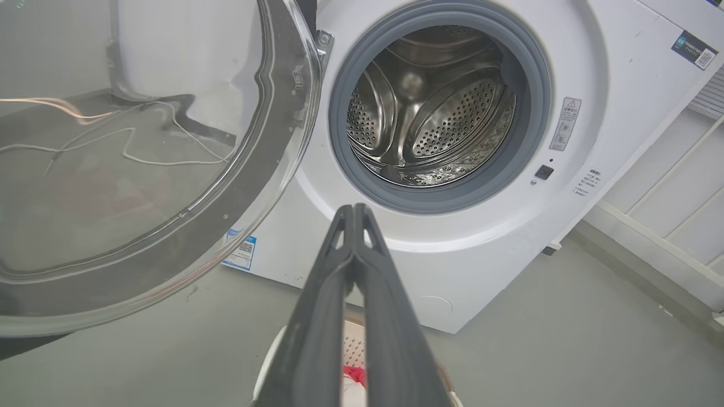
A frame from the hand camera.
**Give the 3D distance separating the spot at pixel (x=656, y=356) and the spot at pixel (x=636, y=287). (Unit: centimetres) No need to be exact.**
Approximately 50 cm.

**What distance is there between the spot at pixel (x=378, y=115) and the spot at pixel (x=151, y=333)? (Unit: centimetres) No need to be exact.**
Approximately 74 cm.

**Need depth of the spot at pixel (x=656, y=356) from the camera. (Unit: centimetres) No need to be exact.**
Approximately 97 cm.

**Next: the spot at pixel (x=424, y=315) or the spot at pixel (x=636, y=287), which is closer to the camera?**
The spot at pixel (x=424, y=315).

